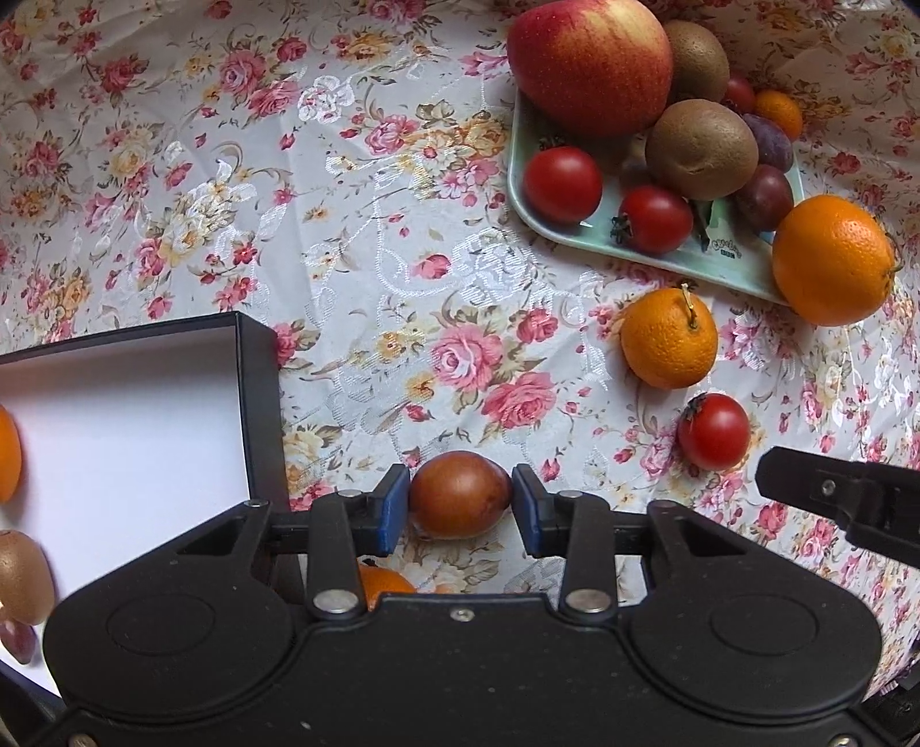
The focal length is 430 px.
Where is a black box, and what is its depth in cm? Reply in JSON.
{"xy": [259, 402], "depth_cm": 14.4}
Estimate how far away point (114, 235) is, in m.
0.171
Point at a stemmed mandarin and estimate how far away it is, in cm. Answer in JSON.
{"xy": [670, 340], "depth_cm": 15.2}
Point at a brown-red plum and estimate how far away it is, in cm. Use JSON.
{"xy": [461, 495], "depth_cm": 13.5}
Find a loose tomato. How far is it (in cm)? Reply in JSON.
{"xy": [714, 430], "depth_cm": 15.6}
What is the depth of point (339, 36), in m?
0.176
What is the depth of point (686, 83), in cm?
15.4
